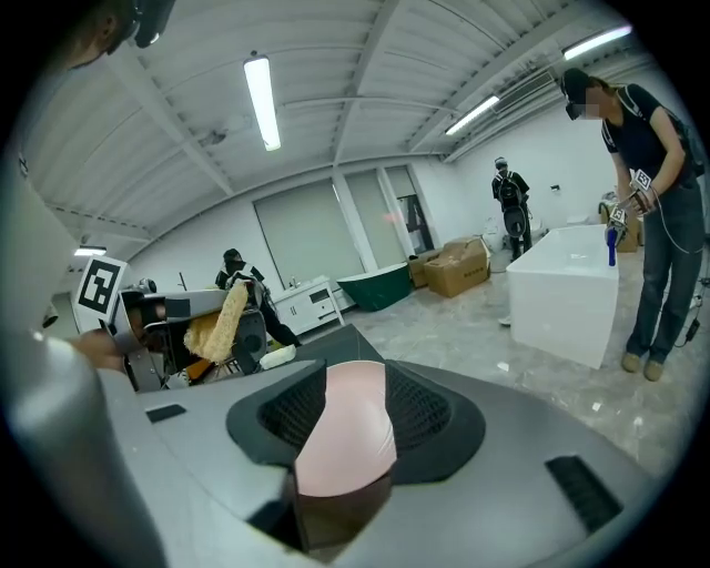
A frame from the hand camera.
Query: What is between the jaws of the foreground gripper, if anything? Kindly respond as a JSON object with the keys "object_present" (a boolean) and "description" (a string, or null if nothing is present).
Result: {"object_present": true, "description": "a smooth, pale pink object"}
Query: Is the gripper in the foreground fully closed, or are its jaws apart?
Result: Its jaws are apart.
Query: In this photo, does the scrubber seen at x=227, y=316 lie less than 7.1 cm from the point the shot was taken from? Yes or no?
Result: no
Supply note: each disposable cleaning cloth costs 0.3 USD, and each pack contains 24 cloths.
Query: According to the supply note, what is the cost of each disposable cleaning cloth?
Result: Each disposable cleaning cloth costs 0.3 USD.
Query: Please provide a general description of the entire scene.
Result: The photo shows a bright room with white walls, a ribbed white ceiling with strip lights, and a shiny grey floor. Several people in dark clothing and caps are standing or working around bathroom-style fixtures, including a white tub and a dark green tub, with cardboard boxes nearby. A grey gripper fills the foreground, and a yellow, textured item is visible at the left.
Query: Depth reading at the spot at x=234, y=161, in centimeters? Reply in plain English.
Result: Roughly 182 cm from the viewpoint.
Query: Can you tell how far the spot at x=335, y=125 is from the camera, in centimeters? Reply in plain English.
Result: It's 198 cm away.
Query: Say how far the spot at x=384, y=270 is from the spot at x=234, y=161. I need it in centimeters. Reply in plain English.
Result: It comes to 289 cm.
